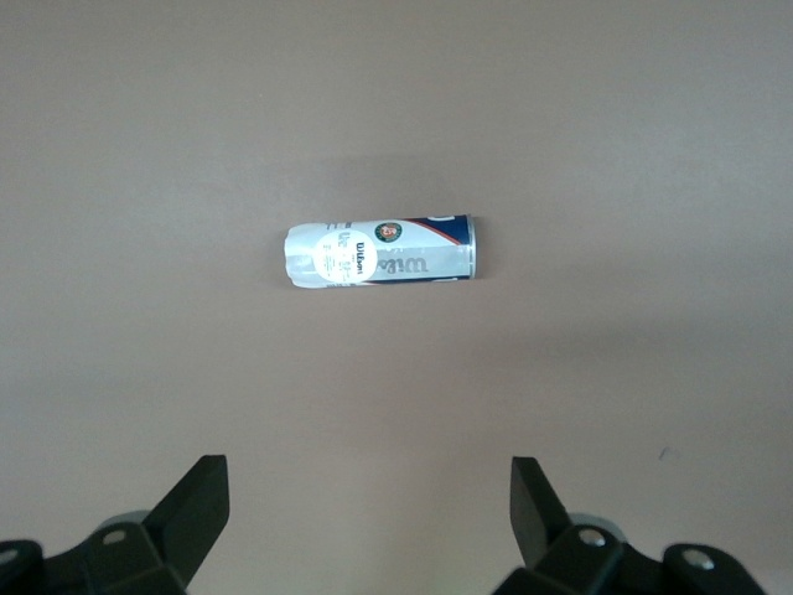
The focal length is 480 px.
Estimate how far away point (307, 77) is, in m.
0.568
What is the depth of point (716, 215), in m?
0.576
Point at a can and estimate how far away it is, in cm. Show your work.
Pixel: (428, 248)
Edge pixels: (285, 257), (475, 246)
Span in pixels = √((475 − 285)² + (257 − 246)²) = 190 px
Physical span ≈ 20.9 cm
Depth = focal length × physical span ÷ span in pixels = 480 × 20.9 ÷ 190 = 52.8 cm
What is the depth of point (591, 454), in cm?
62.5
